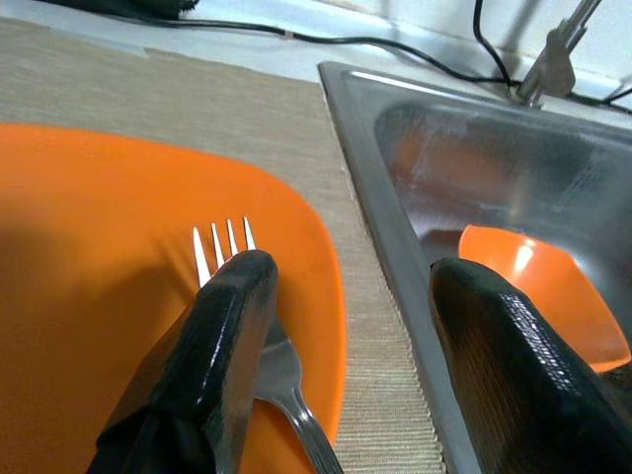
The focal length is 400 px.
I want to know how far the spot at column 552, row 162 is from the camera. (Unit: centimetres) A rough figure will do. Tell me briefly.
=> Roughly 49 cm.
Depth-wise, the spot at column 457, row 325 or the spot at column 387, row 281: which comes first? Tell me briefly.
=> the spot at column 457, row 325
How far does the spot at column 263, row 261 sit from the spot at column 387, row 281? (Unit: centimetres) A rough figure will do. Answer in a sentence.
=> I'd say 11 cm.
In this picture, how far from the camera is the spot at column 197, row 16? (Unit: centimetres) A rough figure will do. Tell me briefly.
=> About 39 cm from the camera.
In terms of depth, which comes first from the camera: the spot at column 263, row 261 or the spot at column 261, row 86? Tell me briefly.
=> the spot at column 263, row 261
Need depth of the spot at column 163, row 234 from the camera. (Unit: centimetres) A rough figure will do. Tell me briefly.
=> About 17 cm.
